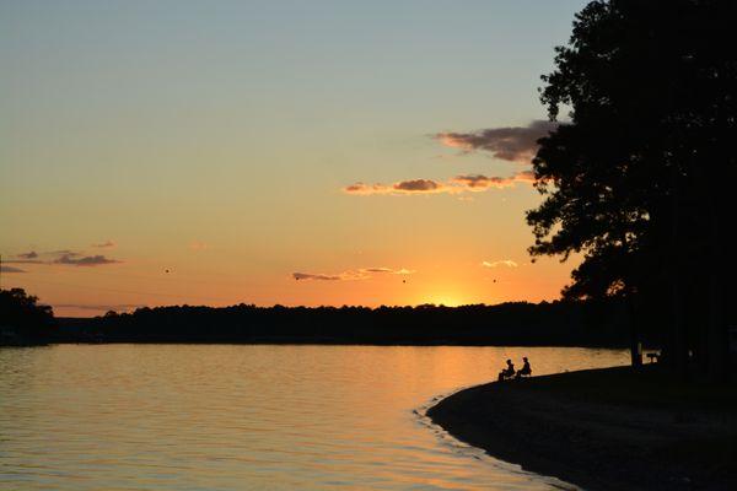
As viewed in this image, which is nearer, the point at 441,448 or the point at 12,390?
the point at 441,448

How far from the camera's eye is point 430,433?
4522cm

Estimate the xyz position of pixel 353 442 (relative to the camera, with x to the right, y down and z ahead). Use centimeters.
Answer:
(-62, 797, 4206)

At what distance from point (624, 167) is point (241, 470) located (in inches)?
1252

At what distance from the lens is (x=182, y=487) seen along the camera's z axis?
29.4 meters

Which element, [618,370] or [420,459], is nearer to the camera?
[420,459]

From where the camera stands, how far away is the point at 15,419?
51656mm

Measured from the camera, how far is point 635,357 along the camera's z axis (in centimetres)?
7712

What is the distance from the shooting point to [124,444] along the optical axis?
40.3 metres

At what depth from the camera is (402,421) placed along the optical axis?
5231 centimetres

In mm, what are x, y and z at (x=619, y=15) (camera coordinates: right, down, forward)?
(12240, -11222, 50719)

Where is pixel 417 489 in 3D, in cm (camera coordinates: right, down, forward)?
(136, 684, 2922)

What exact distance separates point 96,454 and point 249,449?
5650 mm

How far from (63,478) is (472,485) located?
12236mm

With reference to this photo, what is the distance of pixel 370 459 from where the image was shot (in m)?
36.2

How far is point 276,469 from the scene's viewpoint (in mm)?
33562

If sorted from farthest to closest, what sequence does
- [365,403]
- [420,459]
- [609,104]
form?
[365,403] → [609,104] → [420,459]

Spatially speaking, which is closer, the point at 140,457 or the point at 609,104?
the point at 140,457

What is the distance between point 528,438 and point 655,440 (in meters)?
7.12

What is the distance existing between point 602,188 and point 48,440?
1348 inches

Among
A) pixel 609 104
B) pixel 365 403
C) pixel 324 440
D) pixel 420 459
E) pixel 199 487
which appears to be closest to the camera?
pixel 199 487

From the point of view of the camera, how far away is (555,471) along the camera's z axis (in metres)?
31.0

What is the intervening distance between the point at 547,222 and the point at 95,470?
39128mm
